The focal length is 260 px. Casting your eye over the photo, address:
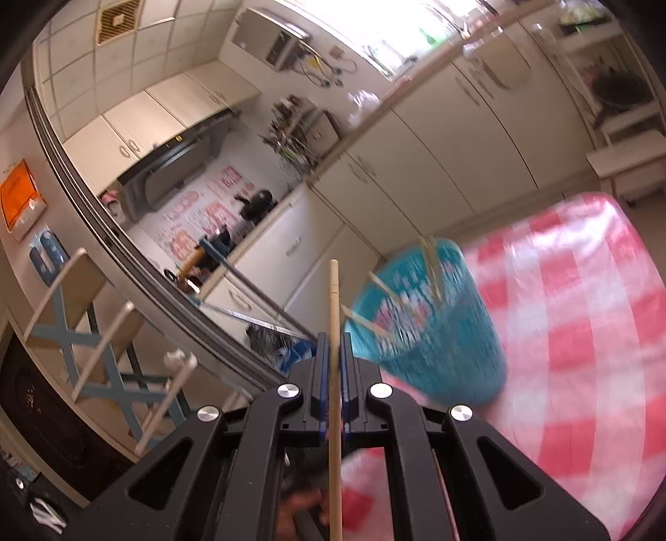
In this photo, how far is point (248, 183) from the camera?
1.89m

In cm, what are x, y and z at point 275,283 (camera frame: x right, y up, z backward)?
(-30.2, -2.3, -128.6)

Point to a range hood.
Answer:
(175, 166)

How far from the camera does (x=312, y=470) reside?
7.79 inches

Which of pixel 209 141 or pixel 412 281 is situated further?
pixel 209 141

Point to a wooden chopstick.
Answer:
(334,300)

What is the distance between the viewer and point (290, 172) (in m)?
2.02

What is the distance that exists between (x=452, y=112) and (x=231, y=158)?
1717 mm

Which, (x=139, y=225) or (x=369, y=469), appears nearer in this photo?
(x=369, y=469)

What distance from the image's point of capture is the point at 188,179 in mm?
1611

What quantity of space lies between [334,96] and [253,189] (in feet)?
3.16

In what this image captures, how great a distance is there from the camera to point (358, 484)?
250 mm

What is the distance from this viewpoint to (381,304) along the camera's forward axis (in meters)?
0.28

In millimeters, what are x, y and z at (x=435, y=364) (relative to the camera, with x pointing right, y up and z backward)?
(80, -68, -185)

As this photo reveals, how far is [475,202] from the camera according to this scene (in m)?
1.08

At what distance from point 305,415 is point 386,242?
1598mm

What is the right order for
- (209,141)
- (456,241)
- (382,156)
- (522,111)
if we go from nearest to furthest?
(522,111), (382,156), (456,241), (209,141)

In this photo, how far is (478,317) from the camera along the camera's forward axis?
0.605 feet

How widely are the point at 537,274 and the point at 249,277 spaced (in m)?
1.17
